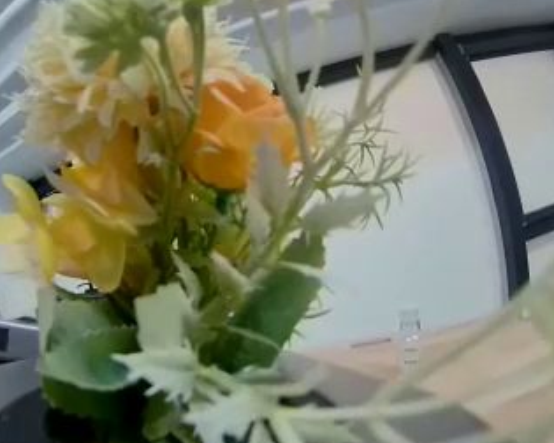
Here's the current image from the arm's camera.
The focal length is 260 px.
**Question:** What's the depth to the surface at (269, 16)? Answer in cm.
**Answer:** 93.1 cm

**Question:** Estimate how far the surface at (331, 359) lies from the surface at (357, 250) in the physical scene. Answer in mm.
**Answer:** 570 mm

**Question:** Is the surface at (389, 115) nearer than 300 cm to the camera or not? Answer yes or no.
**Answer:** yes

